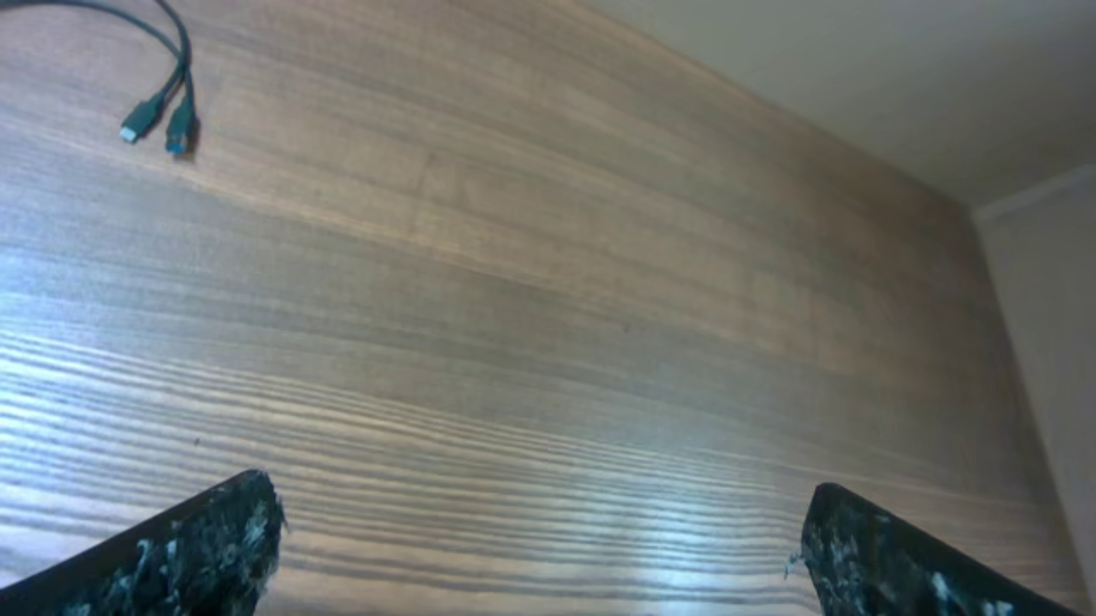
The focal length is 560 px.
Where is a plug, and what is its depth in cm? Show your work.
Position in the image: (142, 118)
Edges: (122, 138), (161, 99)
Apparent size = √((161 - 122)² + (138 - 99)²) = 55 px
Actual size ≈ 3.8 cm
Depth = focal length · actual size / apparent size = 560 · 3.8 / 55 = 38.7 cm
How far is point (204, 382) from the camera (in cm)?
34.7
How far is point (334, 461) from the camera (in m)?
0.37
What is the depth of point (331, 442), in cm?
36.9
